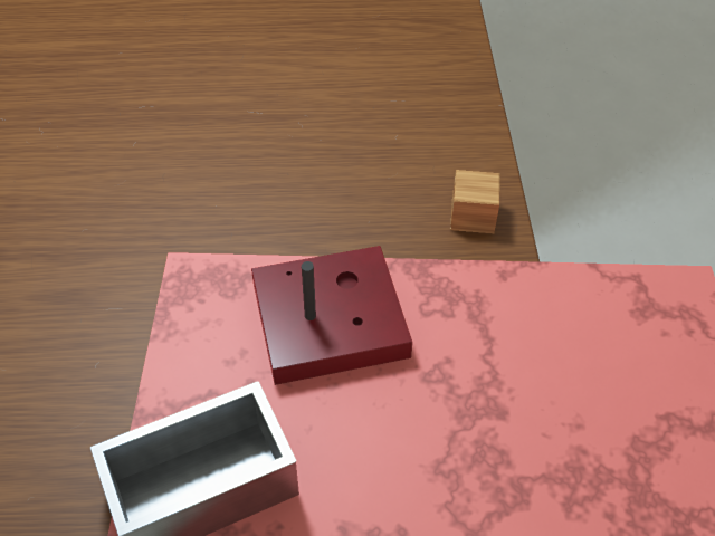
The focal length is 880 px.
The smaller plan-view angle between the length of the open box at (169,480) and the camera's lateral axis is 26°.
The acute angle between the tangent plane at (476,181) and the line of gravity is 90°.
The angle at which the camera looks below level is 51°.
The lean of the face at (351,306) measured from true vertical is 90°.
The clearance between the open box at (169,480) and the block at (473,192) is 22 cm.
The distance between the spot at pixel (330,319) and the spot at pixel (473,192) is 16 cm.
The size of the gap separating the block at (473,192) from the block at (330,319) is 7 cm.
